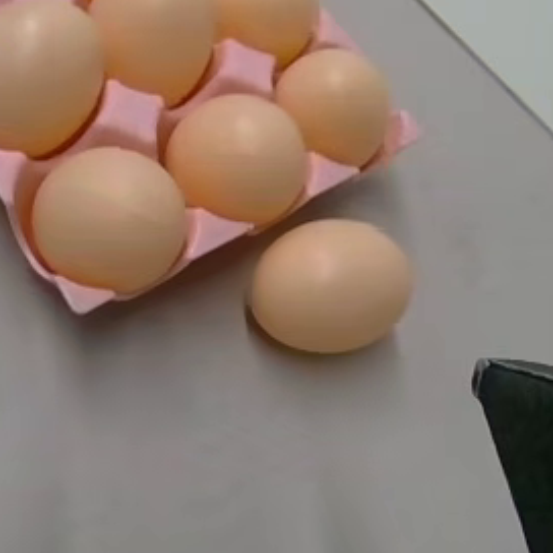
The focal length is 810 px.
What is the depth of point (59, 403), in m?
0.205
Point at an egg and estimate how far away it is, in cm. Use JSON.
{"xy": [332, 281], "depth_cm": 21.2}
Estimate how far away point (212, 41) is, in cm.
24.1
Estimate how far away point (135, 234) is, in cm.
19.7
